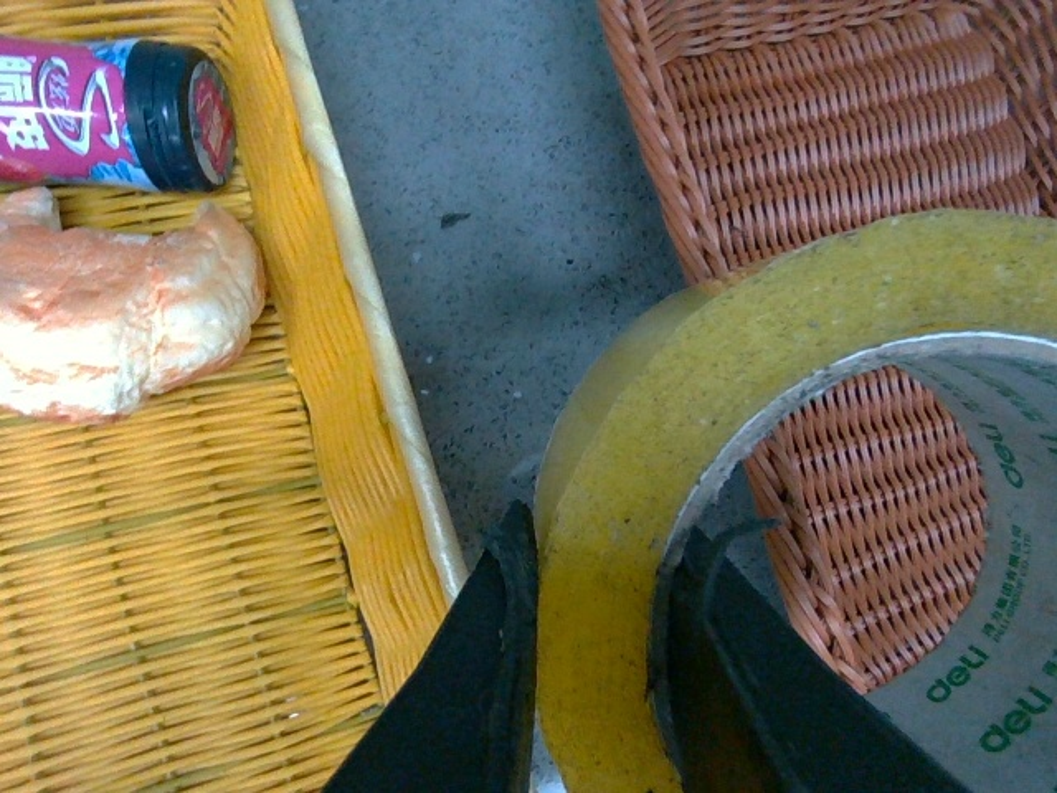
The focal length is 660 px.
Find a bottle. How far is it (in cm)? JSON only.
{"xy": [91, 116], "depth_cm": 20.6}
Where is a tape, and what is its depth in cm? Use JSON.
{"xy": [611, 529], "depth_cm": 8.3}
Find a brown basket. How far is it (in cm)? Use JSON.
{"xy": [793, 132], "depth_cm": 28.7}
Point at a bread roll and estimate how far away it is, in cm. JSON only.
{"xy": [116, 322], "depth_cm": 19.5}
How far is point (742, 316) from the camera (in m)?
0.08
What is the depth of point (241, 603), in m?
0.23
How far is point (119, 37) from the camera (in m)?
0.23
